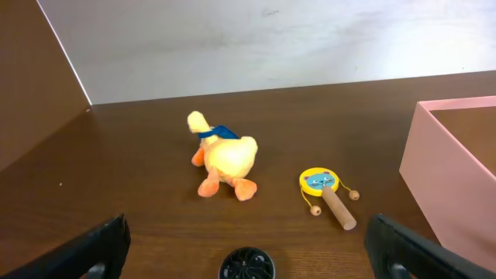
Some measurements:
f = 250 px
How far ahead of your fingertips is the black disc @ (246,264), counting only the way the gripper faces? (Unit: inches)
Roughly 3.5 inches ahead of the tips.

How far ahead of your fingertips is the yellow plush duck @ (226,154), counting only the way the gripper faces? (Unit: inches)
Roughly 8.7 inches ahead of the tips.

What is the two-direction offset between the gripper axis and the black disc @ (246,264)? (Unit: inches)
It's 0.1 inches left and 5.3 inches down.

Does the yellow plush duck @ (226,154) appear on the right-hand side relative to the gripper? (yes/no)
no

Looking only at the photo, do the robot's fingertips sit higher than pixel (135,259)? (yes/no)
Yes.

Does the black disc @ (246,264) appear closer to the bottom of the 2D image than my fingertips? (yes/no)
Yes.

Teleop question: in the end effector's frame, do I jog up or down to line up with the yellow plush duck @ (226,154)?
Go down.

